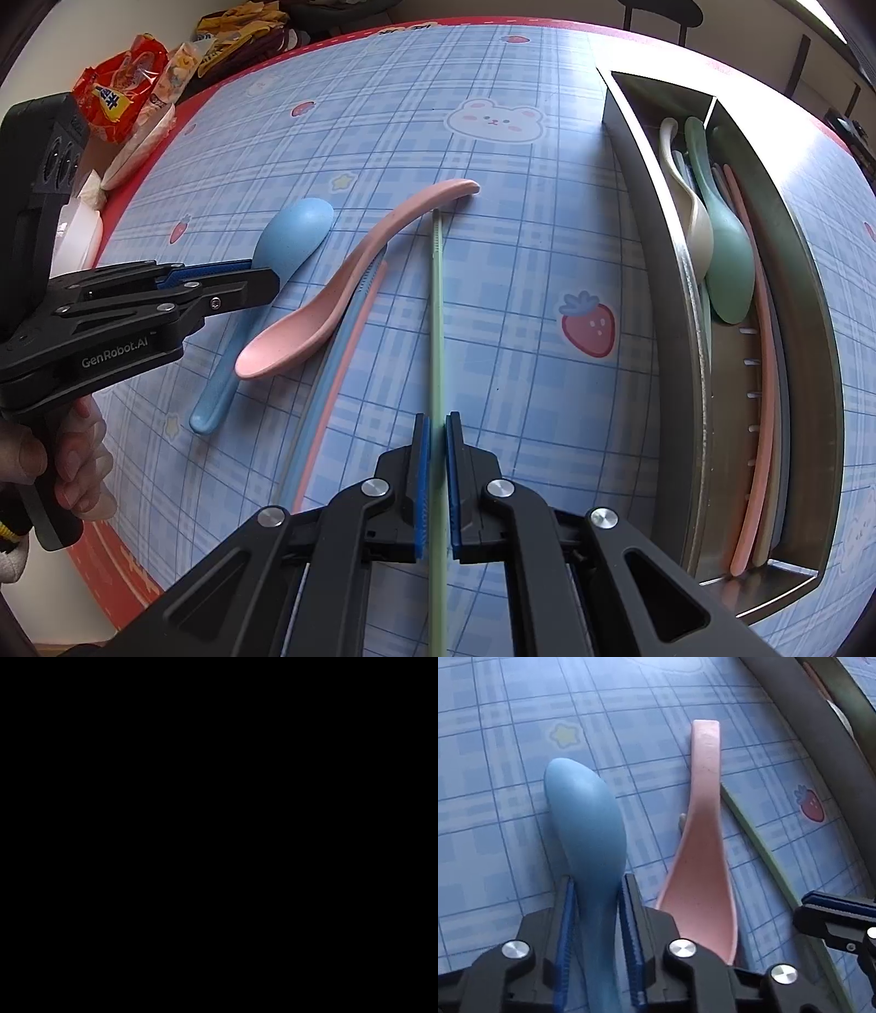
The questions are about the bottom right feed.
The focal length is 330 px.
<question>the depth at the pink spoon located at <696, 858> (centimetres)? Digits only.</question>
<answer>15.1</answer>
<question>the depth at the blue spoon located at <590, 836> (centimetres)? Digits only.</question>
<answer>12.1</answer>
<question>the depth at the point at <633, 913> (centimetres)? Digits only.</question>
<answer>10.1</answer>
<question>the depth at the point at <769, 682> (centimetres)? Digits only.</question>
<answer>23.6</answer>
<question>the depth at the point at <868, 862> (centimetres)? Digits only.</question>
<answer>22.2</answer>
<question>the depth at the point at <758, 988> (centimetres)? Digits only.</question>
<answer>7.9</answer>
